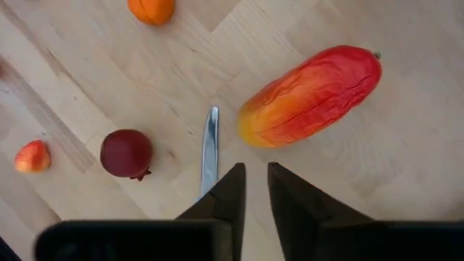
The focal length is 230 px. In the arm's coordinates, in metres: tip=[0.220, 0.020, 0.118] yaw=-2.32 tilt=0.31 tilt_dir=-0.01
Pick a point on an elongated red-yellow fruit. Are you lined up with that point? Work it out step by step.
Elongated red-yellow fruit: pixel (310, 95)
Going straight down, the gripper lands at: (267, 142)
Gap right in the picture: about 0.029 m
Gap up in the picture: about 0.036 m
Picture right, in the arm's axes = (cos(yaw), sin(yaw)) = (cos(-2.32), sin(-2.32)) = (-0.681, -0.732)
Picture up, in the arm's axes = (-sin(yaw), cos(yaw)) = (0.732, -0.681)
Move = gap right * picture right + gap up * picture up = 0.029 * (-0.681, -0.732) + 0.036 * (0.732, -0.681) = (0.007, -0.046) m
New position = tip + move = (0.220, 0.020) + (0.007, -0.046) = (0.227, -0.026) m
Distance to move = sqrt(0.007^2 + (-0.046)^2) = 0.047 m
Lined up (within 0.02 m)? 0.047 >= 0.02, so no
